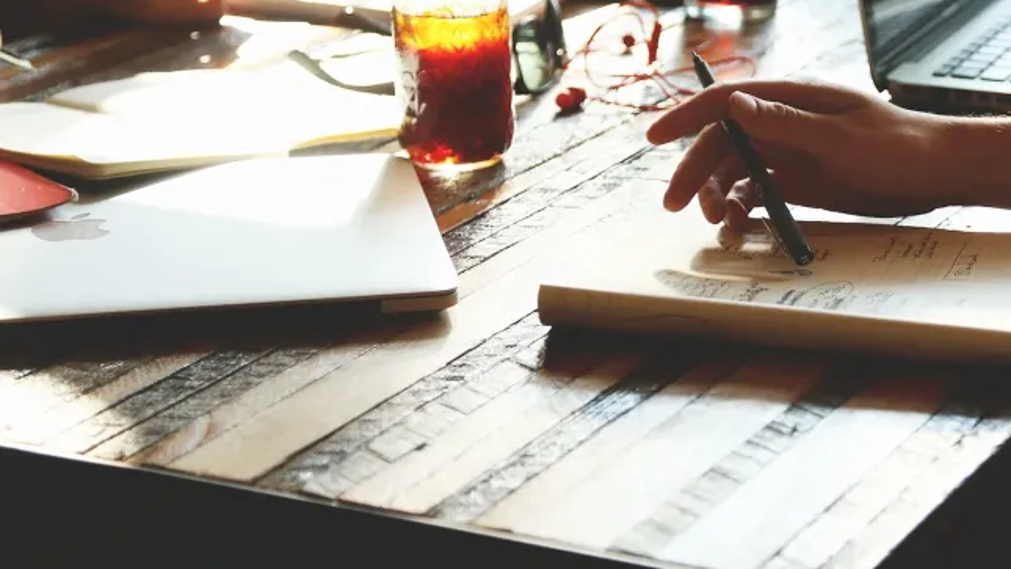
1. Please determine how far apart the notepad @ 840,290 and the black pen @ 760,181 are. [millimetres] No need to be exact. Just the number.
89
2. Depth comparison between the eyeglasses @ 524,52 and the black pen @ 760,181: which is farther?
eyeglasses
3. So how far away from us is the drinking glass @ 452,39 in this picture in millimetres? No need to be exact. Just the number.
1200
